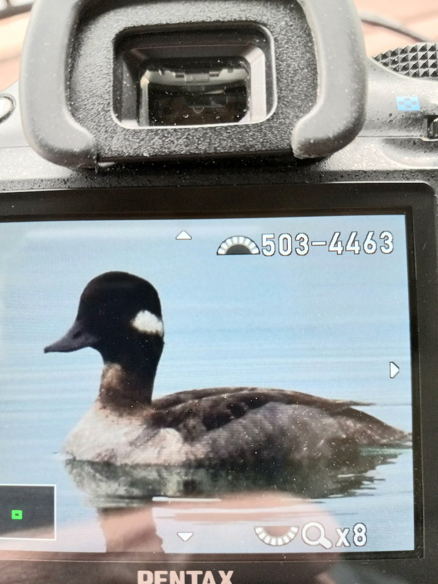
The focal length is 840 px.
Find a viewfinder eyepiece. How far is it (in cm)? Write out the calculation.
Position in the image: (195, 78)
Opposite edges: (116, 83), (273, 72)
Size in pixels = √((273 − 116)² + (83 − 72)²) = 157 px
True size ≈ 2.1 cm
Depth = focal length × true size / size in pixels = 840 × 2.1 / 157 = 11.2 cm
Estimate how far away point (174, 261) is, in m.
0.11
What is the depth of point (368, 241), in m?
0.11
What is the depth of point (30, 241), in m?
0.11
